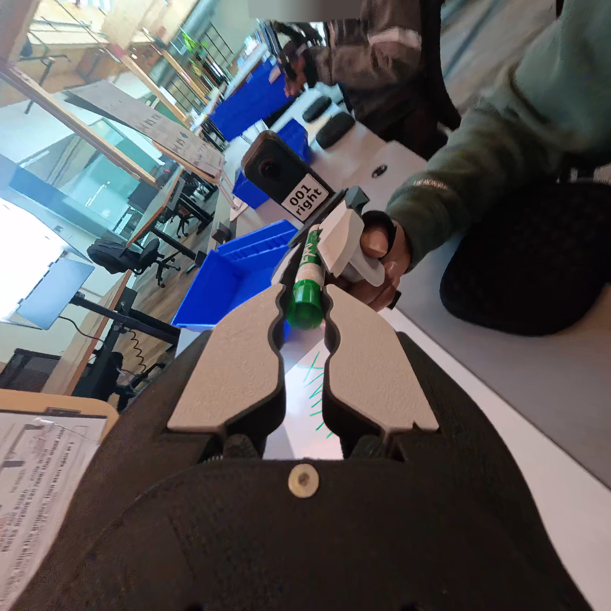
Checking: how far is the point at (475, 101) from my camera right now?
157.2 cm

which one closer to camera, the point at (576, 503) or the point at (558, 232)?
the point at (576, 503)

Between the point at (20, 340) and the point at (91, 551), how far is it?
513.3 cm

Quick one: depth of the point at (437, 59)?
67.4 cm

Depth to the point at (5, 235), please.
47.7 cm

